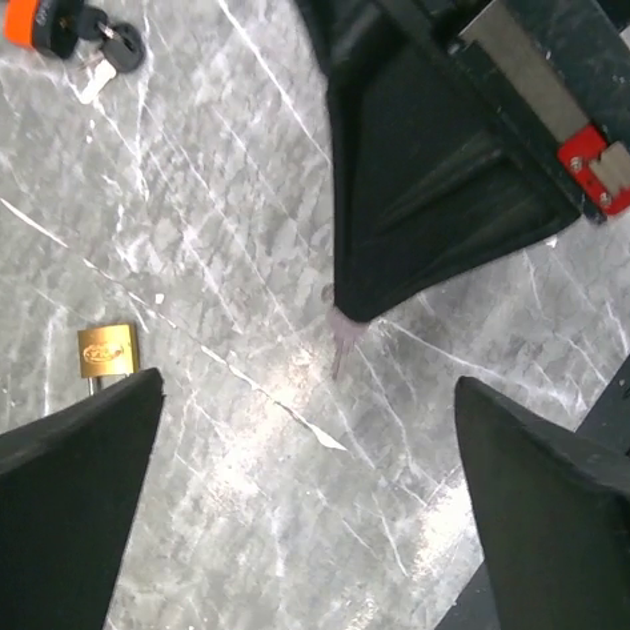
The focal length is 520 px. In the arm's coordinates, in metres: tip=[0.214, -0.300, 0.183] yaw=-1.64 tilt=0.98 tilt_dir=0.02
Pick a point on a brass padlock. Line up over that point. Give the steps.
Brass padlock: pixel (107, 346)
Going straight down, the gripper lands at: (358, 379)
Offset right in the picture ≈ -0.159 m
Offset up in the picture ≈ 0.019 m
Picture right, in the arm's axes = (cos(yaw), sin(yaw)) = (cos(-1.64), sin(-1.64)) = (-0.069, -0.998)
Picture up, in the arm's axes = (-sin(yaw), cos(yaw)) = (0.998, -0.069)
Move = offset right · picture right + offset up · picture up = -0.159 · (-0.069, -0.998) + 0.019 · (0.998, -0.069) = (0.030, 0.157) m
Target = tip + move = (0.214, -0.300) + (0.030, 0.157) = (0.244, -0.143) m
Length of the move = √(0.030² + 0.157²) = 0.160 m
Lined up already (within 0.02 m)? 0.160 ≥ 0.02, so no
